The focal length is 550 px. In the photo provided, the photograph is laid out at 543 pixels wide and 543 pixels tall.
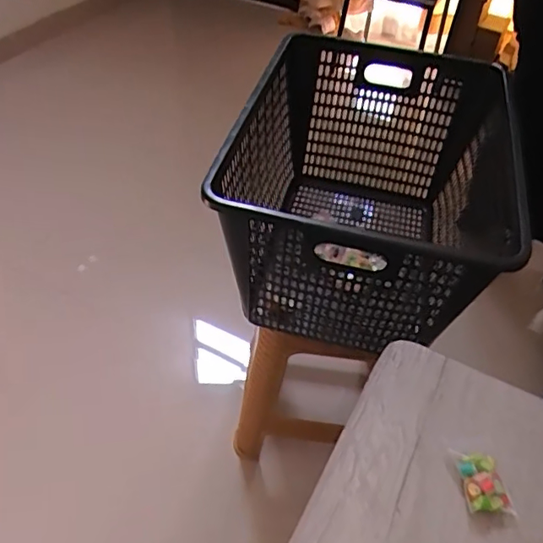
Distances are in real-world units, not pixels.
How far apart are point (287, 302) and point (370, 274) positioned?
6.74 inches

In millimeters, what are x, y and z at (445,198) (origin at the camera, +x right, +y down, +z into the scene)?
(377, -158, 1194)

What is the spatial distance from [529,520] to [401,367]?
0.180 meters

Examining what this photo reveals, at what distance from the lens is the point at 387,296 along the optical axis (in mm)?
789

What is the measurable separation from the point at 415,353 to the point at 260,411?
0.696 metres

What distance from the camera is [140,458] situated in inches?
87.09

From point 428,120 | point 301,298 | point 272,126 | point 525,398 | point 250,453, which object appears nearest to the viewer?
point 525,398

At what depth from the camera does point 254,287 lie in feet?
2.921

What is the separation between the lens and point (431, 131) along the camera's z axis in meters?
1.179

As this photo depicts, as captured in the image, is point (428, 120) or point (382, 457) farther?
point (428, 120)

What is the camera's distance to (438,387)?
56.7 centimetres

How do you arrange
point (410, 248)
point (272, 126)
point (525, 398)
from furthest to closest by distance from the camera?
1. point (272, 126)
2. point (410, 248)
3. point (525, 398)

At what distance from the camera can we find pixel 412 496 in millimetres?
490

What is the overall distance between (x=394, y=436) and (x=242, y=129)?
52.9 centimetres

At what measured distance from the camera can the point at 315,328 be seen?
35.99 inches

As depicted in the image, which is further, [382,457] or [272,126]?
[272,126]

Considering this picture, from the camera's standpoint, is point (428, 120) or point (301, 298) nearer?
point (301, 298)

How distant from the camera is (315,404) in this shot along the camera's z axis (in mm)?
1444

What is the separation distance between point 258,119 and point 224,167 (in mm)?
186

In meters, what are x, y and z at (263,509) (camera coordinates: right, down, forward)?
(-0.019, 0.597, 1.367)

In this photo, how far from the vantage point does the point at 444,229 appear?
3.975ft

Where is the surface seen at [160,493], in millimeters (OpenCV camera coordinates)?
(-445, 893, 2185)

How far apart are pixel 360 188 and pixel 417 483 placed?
0.886m
